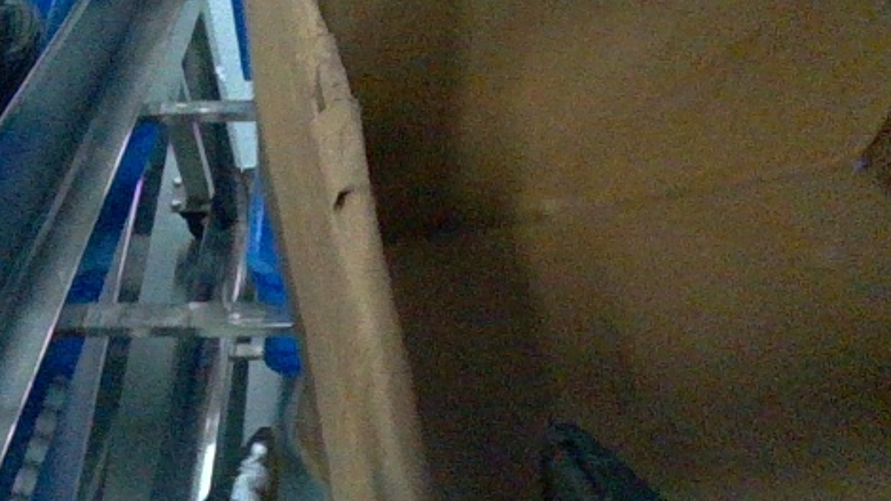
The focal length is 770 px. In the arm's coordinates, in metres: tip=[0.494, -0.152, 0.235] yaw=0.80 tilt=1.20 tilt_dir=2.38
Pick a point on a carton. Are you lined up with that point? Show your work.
Carton: pixel (636, 188)
Spot straight below the gripper: (416, 453)
Error right in the image: about 0.131 m
Error up in the image: about 0.227 m
Image right, in the arm's axes = (cos(yaw), sin(yaw)) = (cos(0.80), sin(0.80)) = (0.697, 0.717)
Image up, in the arm's axes = (-sin(yaw), cos(yaw)) = (-0.717, 0.697)
Move = error right * image right + error up * image up = 0.131 * (0.697, 0.717) + 0.227 * (-0.717, 0.697) = (-0.071, 0.252) m
Target = tip + move = (0.494, -0.152) + (-0.071, 0.252) = (0.423, 0.100) m
Distance to move = sqrt((-0.071)^2 + 0.252^2) = 0.262 m
Lined up (within 0.02 m)? 0.262 >= 0.02, so no
